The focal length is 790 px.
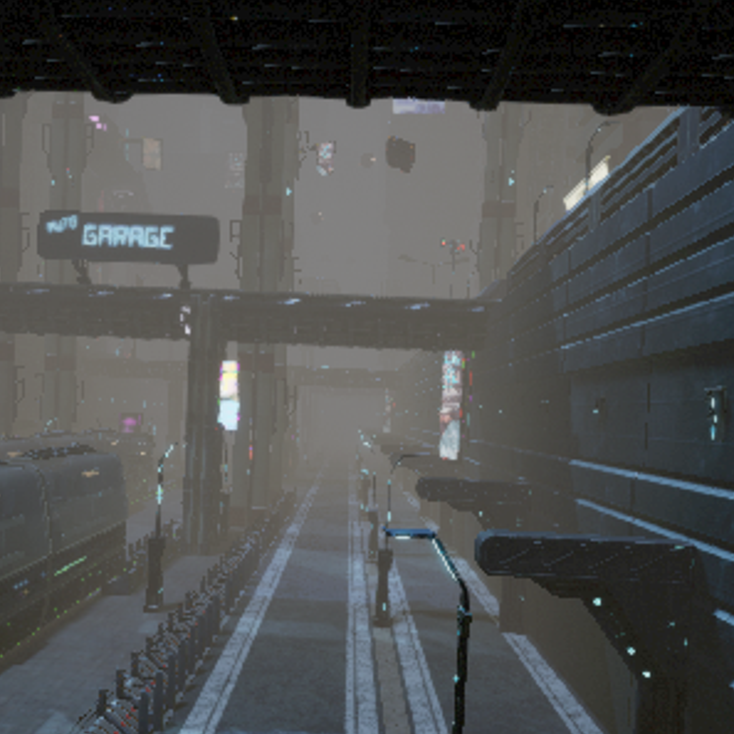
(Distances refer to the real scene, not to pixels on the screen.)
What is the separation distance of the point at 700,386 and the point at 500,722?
8.82 m

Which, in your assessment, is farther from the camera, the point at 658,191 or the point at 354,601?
the point at 354,601

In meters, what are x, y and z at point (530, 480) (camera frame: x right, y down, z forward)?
(5.28, 3.87, 26.35)

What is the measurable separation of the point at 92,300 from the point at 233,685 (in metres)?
22.0

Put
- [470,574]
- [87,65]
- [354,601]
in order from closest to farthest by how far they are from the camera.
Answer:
1. [87,65]
2. [354,601]
3. [470,574]

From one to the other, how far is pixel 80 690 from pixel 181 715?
9.46 feet

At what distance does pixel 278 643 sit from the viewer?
22.6m

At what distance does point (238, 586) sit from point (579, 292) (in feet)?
50.4

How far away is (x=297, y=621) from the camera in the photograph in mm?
25241

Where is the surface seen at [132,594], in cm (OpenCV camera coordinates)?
(-858, 832, 2743)

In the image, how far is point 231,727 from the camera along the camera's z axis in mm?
16208

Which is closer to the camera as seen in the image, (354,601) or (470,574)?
(354,601)

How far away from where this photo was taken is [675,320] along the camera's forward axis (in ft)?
50.5

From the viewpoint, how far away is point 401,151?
4851cm

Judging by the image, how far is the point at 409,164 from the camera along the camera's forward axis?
164 ft

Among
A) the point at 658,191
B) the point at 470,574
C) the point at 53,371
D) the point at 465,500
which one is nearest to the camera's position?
the point at 658,191

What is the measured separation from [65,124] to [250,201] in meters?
20.0

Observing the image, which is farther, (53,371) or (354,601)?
(53,371)

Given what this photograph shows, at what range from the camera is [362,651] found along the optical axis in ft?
73.7

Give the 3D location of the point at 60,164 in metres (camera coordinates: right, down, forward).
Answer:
(-22.23, -14.32, 56.90)

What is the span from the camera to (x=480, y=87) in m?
8.16

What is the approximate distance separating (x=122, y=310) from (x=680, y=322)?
89.2ft

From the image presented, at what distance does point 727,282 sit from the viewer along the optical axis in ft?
44.1
